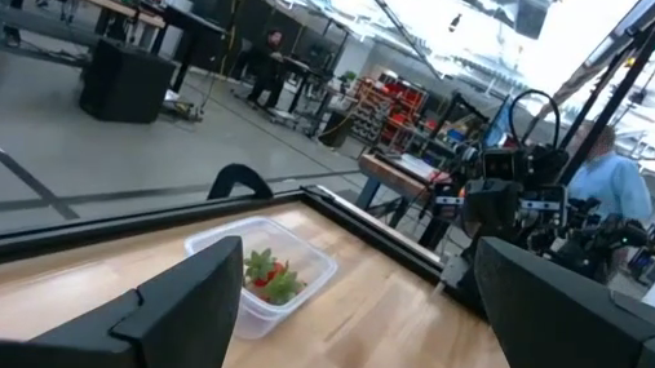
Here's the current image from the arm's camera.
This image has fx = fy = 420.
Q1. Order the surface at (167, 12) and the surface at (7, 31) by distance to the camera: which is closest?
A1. The surface at (7, 31).

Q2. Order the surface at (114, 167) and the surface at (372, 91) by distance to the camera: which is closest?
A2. The surface at (114, 167).

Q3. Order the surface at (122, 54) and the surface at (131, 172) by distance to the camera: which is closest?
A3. The surface at (131, 172).

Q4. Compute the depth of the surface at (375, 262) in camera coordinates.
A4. 0.73 m.

